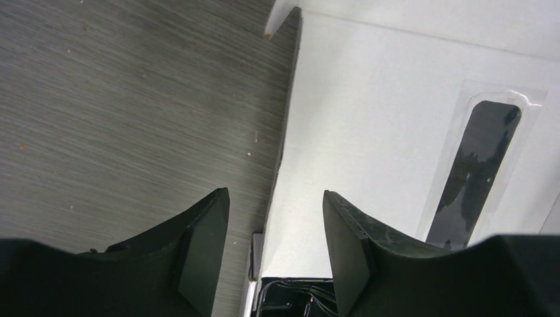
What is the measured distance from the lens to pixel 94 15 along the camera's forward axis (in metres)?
0.20

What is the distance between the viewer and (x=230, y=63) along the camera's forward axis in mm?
222

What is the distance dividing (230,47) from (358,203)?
0.16m

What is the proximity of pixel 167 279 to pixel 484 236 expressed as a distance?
286 mm

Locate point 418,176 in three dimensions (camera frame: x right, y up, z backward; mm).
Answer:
(109, -13, -223)

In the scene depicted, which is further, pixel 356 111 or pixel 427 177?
pixel 427 177

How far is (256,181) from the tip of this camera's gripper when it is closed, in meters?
0.12

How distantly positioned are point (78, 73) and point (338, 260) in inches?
8.96

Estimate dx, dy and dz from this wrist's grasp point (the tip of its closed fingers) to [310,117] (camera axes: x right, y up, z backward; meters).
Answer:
(0.024, 0.047, -0.047)

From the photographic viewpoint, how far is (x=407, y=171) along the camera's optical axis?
22.0 centimetres

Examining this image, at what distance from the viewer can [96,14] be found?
19.8 cm

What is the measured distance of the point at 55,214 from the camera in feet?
0.85

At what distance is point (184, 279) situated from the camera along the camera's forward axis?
0.08 metres

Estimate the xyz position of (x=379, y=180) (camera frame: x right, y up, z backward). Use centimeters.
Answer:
(7.7, -1.6, -22.0)

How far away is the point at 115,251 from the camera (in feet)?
0.22

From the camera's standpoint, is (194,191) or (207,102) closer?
(207,102)

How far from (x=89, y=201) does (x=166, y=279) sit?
0.24 m

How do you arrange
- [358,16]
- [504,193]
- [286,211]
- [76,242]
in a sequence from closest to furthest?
[358,16] → [286,211] → [504,193] → [76,242]

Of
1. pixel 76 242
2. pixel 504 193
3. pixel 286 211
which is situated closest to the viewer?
pixel 286 211

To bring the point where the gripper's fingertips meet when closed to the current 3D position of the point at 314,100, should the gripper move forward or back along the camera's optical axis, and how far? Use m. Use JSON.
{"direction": "forward", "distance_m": 0.043}

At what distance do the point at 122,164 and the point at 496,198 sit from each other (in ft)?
1.06

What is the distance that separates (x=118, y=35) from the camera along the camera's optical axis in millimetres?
205

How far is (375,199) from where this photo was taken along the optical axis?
0.23m

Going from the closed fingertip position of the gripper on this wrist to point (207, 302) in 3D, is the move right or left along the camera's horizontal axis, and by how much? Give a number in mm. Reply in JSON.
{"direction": "left", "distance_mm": 24}

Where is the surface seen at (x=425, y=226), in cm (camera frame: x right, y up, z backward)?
(12.5, -5.8, -24.2)

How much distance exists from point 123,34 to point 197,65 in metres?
0.06
